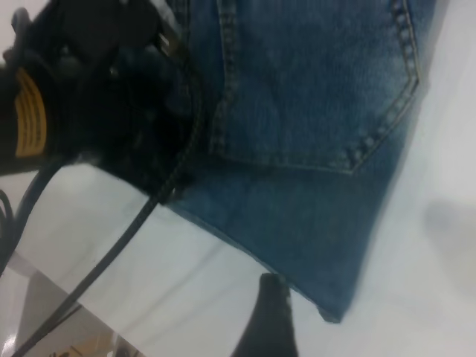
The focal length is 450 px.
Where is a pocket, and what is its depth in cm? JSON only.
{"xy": [323, 74], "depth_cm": 30.7}
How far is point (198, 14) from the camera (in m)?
0.348
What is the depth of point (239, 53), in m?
0.337
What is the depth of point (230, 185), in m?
0.354
